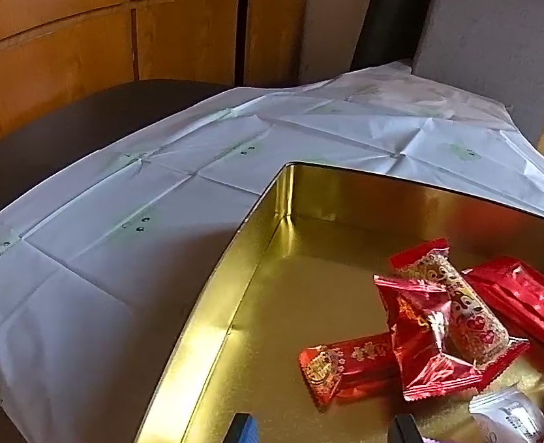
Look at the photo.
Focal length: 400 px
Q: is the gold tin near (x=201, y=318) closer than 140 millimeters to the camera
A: No
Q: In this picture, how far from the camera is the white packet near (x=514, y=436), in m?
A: Approx. 0.150 meters
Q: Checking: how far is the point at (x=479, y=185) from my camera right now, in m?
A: Approx. 0.414 meters
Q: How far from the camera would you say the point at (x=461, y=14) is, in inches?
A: Approx. 34.2 inches
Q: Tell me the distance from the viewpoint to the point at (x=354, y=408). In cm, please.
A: Approx. 19.5 centimeters
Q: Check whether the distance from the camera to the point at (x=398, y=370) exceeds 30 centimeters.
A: No
